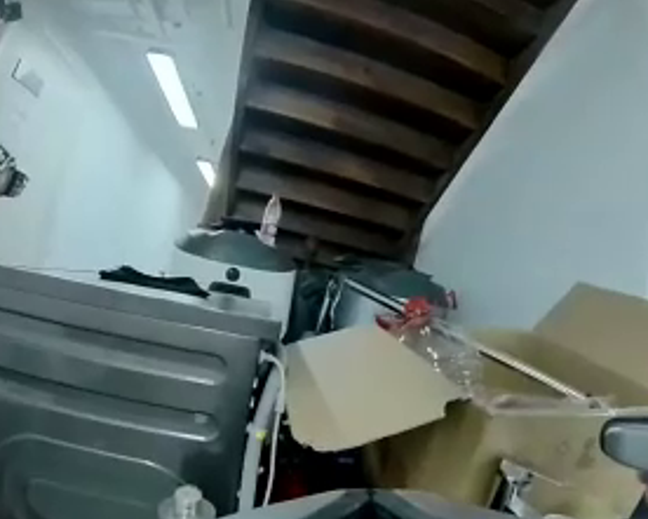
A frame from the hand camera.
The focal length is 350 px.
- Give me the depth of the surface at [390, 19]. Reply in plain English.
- The distance from the camera to the surface at [390, 19] is 1.46 m.
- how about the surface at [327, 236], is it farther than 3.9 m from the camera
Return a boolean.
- false
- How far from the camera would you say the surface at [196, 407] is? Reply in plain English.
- The camera's distance to the surface at [196, 407] comes out to 0.52 m.
